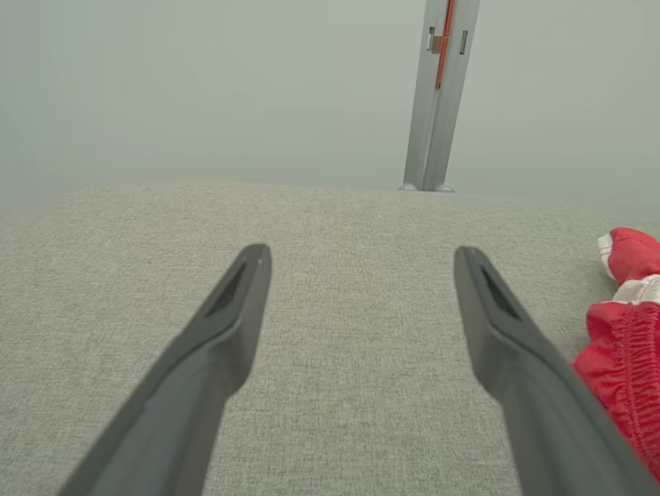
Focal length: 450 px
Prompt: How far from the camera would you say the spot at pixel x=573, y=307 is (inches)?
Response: It's 12 inches away.

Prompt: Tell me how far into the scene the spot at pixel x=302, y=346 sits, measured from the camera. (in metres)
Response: I'd estimate 0.26 metres.

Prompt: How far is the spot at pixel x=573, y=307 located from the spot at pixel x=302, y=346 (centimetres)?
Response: It comes to 19 centimetres.

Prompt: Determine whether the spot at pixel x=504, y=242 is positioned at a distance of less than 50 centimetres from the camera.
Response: yes

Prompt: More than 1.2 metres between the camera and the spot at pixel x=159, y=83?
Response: no

